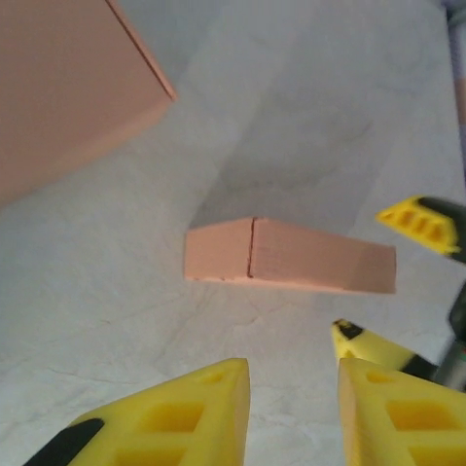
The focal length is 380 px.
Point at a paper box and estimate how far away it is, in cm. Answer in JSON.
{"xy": [256, 252], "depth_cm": 24.3}
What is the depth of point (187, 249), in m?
0.32
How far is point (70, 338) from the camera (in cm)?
26.3
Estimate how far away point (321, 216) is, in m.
0.43
